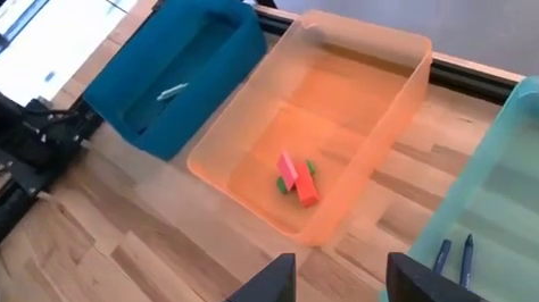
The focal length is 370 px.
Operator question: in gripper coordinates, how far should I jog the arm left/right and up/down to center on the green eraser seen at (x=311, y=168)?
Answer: left by 11 millimetres and down by 60 millimetres
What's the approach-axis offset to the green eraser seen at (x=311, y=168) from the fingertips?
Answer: 336 millimetres
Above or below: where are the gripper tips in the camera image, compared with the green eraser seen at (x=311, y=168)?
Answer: below
